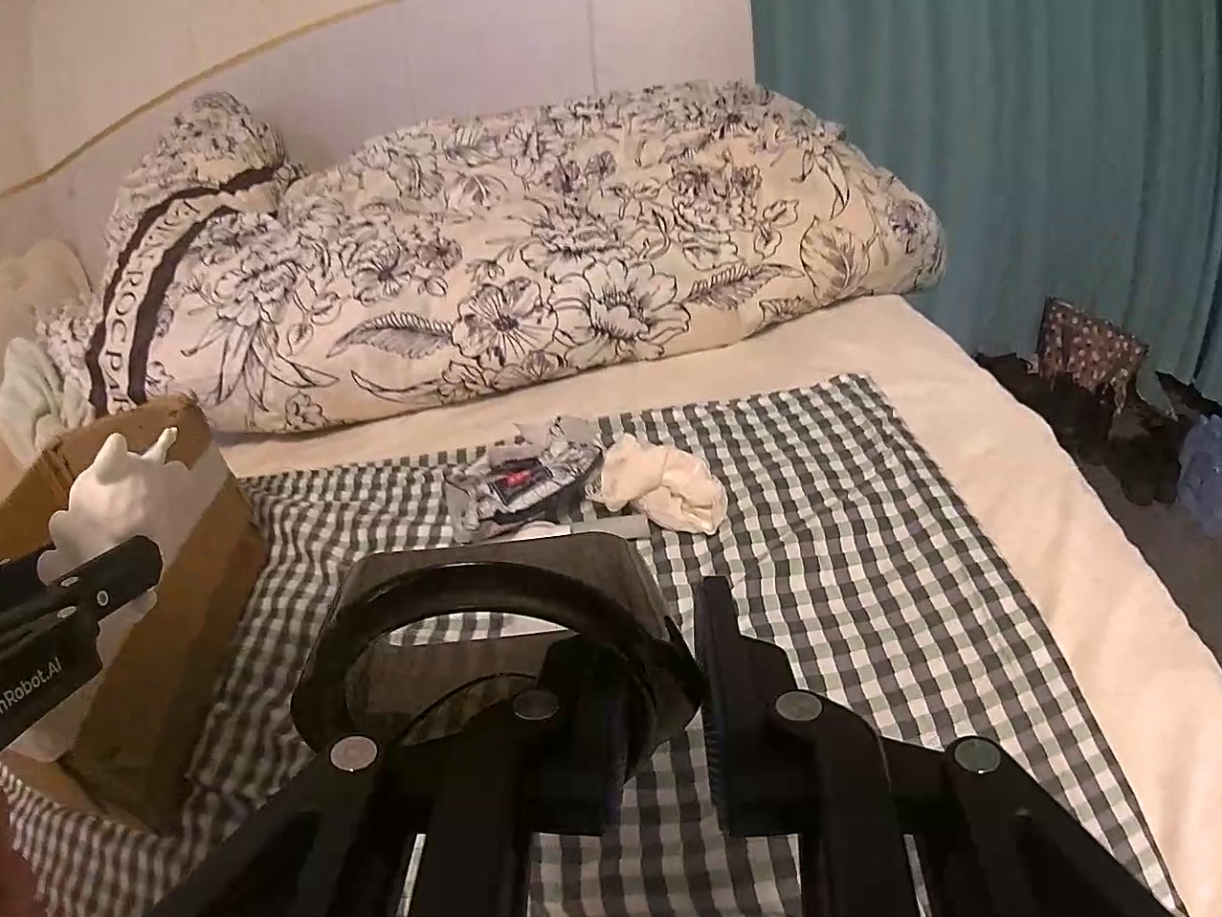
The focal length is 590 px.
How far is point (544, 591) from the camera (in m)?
0.092
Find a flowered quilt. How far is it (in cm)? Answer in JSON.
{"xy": [459, 260], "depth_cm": 57.3}
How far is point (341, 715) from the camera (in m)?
0.092
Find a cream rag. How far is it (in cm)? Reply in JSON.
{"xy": [672, 484], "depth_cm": 39.2}
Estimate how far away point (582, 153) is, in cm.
73.0
